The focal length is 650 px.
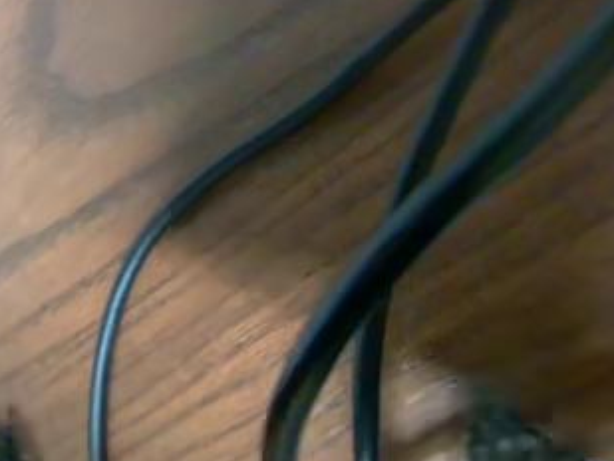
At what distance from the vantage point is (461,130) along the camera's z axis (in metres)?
0.115

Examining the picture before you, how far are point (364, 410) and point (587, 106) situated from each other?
0.066 meters

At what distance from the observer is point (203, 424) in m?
0.146

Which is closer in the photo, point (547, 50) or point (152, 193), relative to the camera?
point (547, 50)

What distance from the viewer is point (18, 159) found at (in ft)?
0.535

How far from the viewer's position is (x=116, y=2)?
144 mm

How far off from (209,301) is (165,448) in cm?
4.0

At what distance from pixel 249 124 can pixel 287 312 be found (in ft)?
0.130

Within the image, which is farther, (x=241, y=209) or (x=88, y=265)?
(x=88, y=265)

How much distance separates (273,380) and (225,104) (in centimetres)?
5.9

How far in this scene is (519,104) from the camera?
4.37 inches

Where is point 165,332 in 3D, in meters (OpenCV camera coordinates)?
(-0.033, 0.024, 0.148)

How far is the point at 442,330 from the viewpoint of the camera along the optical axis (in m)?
0.120

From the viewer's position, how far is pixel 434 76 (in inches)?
4.57

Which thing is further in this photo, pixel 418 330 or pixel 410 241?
pixel 418 330

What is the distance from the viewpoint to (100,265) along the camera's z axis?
6.08 inches

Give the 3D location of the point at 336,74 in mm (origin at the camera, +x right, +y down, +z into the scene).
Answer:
(5, -30, 124)

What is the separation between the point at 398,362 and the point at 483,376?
0.015 m

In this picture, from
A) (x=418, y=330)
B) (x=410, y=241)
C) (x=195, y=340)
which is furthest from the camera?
(x=195, y=340)

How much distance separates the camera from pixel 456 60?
11.4cm

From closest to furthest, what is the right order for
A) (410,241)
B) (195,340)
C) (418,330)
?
1. (410,241)
2. (418,330)
3. (195,340)

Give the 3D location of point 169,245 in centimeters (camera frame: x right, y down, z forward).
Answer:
(-3.1, 0.3, 14.5)
